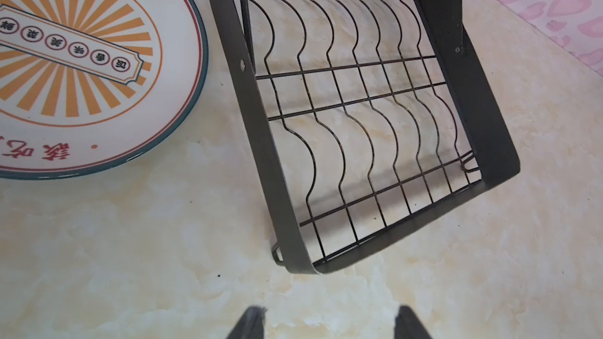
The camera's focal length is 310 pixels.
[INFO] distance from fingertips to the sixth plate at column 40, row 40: 10.9 inches.
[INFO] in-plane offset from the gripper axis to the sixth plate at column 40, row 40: Left 8.3 inches, up 2.0 inches.
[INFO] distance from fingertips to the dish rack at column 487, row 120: 13.5 inches.
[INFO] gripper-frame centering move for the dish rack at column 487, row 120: Right 7.5 inches, down 2.0 inches.
